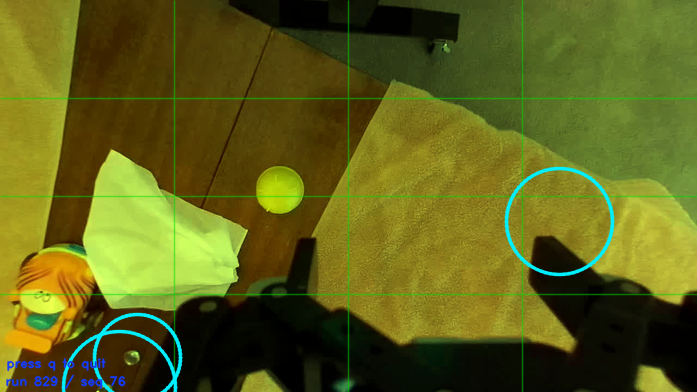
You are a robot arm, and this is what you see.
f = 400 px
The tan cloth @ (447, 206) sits 52.1cm from the camera.
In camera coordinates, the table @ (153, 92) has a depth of 47.1cm.
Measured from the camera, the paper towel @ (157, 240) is 49.9cm away.
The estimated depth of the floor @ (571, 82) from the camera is 128.4cm.
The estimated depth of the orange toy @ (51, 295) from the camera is 45.3cm.
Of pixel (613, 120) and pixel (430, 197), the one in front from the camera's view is pixel (430, 197).
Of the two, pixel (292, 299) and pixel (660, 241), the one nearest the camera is pixel (292, 299).
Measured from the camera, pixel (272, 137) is 49.1cm away.
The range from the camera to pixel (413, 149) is 50.2cm.
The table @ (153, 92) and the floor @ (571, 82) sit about 126.8cm from each other.
